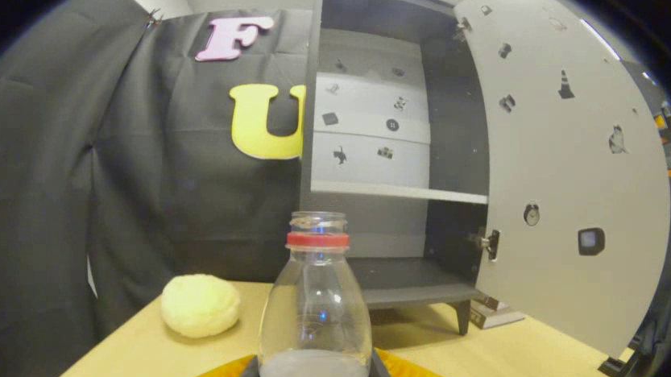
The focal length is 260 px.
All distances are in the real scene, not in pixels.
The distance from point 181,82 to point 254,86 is 11.3 in.
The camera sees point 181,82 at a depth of 29.6 in.
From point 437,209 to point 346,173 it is 10.5 in.
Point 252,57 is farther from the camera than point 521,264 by 20.1 in.
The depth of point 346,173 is 26.8 in.
